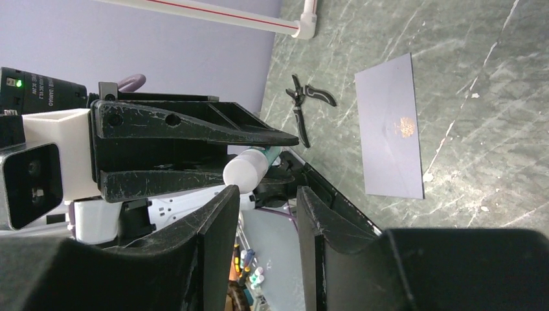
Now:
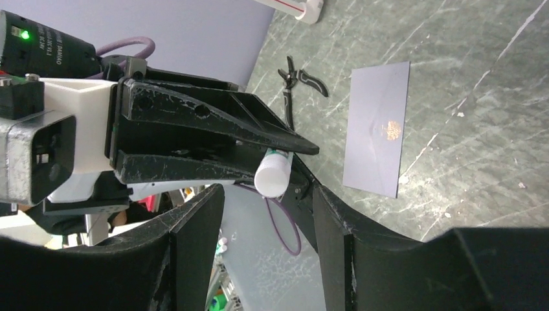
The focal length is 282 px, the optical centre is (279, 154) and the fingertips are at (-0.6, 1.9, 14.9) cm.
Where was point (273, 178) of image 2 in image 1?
[239, 169]
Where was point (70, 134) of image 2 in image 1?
[56, 164]
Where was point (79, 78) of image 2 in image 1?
[59, 110]
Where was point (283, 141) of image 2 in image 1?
[258, 136]
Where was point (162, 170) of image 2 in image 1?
[144, 185]
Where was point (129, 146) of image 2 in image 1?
[112, 167]
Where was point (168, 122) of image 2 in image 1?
[141, 136]
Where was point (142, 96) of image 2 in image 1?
[110, 113]
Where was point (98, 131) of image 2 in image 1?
[83, 157]
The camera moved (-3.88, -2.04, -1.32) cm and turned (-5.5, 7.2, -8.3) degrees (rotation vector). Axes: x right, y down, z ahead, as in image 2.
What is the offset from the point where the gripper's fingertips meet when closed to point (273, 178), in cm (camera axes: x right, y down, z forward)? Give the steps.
Match in image 1: (239, 169)
Lens distortion: small
Corrected for the turn = (239, 169) rotated by (5.5, -7.2, 8.3) degrees = (202, 133)
Parallax in x = 202 − 273 = -71 px
Pixels from centre = 202 − 279 = -77 px
Depth = (focal length × move right − pixels from centre × move ahead) ÷ parallax = (282 × (-3.88) − (-77) × (-1.32)) ÷ (-71) = (-1094.16 − 101.64) ÷ (-71) = -1195.8 ÷ (-71) = 16.8 cm
Right of the camera = (x − centre x) × depth ÷ focal length = (273 − 279) × 16.8 ÷ 282 = -0.4 cm
Down from the camera = (y − centre y) × depth ÷ focal length = (178 − 154) × 16.8 ÷ 282 = 1.4 cm
Offset = (right, down, depth) − fingertips = (-0.4, 1.4, 16.8) − (-0.6, 1.9, 14.9) = (0.2, -0.5, 1.9) cm
Between the fingers? no
